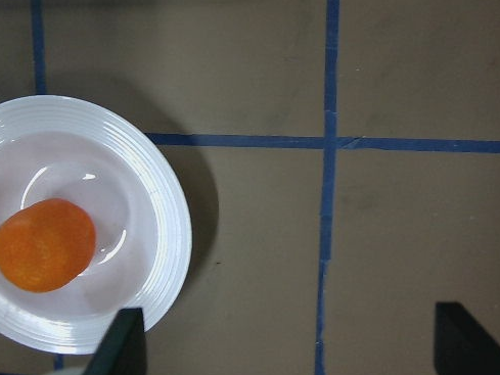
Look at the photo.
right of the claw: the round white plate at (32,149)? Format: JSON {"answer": false}
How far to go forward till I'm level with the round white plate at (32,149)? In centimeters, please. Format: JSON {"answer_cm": 23.8}
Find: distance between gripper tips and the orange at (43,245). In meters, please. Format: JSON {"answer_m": 0.258}
